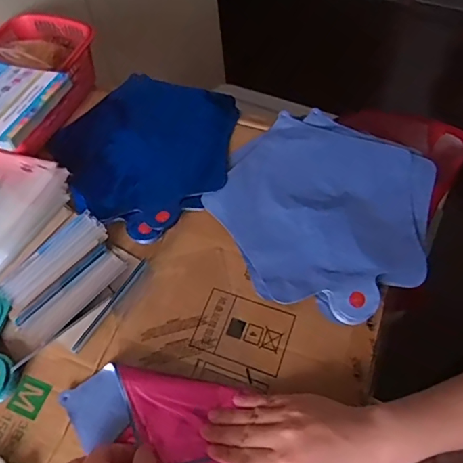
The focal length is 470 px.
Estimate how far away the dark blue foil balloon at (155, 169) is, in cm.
57.9
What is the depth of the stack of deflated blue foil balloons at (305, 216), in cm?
52.4
